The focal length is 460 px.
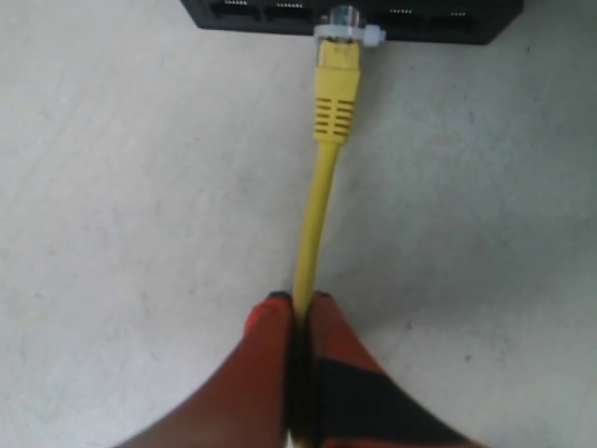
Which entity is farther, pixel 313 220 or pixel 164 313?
pixel 164 313

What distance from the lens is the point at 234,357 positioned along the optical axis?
84 mm

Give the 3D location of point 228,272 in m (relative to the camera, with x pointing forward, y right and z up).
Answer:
(0.132, -0.020, -0.020)

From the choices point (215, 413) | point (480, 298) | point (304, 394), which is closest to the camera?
point (215, 413)

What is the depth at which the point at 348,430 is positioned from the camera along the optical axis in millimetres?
63

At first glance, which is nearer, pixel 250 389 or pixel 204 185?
pixel 250 389

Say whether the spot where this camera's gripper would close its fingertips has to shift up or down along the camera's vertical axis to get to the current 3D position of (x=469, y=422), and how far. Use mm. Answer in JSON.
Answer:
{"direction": "down", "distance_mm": 29}

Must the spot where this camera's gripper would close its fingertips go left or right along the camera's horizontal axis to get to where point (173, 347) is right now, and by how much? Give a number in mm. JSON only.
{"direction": "left", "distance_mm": 37}

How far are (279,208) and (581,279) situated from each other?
3.40 inches

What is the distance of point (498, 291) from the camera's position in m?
0.129

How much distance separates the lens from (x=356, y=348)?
8.8 cm

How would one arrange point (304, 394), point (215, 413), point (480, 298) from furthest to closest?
point (480, 298) > point (304, 394) > point (215, 413)

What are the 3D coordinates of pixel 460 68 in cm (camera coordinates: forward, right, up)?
(13.1, 4.6, 3.8)

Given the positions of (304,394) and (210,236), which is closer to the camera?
(304,394)

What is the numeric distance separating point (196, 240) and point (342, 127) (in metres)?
0.054

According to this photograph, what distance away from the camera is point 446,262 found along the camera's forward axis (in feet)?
0.426

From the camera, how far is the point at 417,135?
0.131 m

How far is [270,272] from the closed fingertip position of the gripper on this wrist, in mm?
19

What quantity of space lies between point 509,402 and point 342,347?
7.0 cm

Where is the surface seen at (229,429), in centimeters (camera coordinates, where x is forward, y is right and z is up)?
(6.2, -0.9, -3.0)

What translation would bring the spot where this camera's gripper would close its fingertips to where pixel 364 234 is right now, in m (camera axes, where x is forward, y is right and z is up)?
(0.011, 0.018, 0.023)

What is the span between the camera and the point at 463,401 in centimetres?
12.9

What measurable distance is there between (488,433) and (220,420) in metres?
0.096

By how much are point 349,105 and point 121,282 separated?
0.267 ft

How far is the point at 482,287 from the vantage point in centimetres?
12.9

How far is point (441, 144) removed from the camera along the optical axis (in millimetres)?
131
